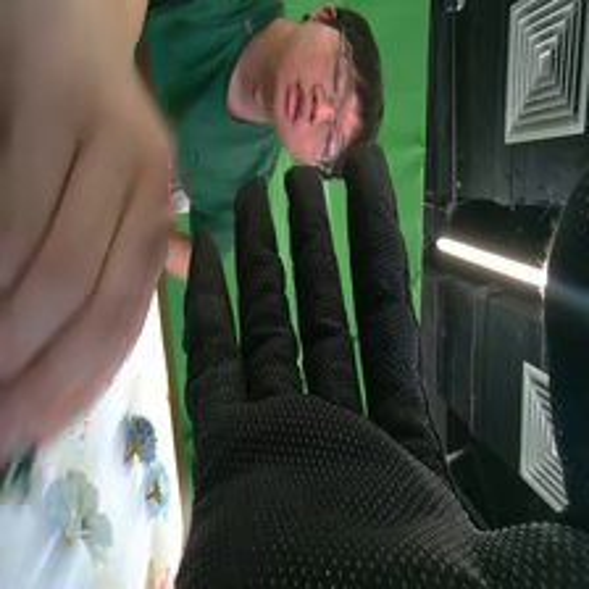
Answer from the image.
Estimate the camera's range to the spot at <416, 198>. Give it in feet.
5
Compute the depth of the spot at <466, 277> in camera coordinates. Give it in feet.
7
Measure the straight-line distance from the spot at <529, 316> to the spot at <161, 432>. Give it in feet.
7
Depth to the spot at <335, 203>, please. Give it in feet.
4
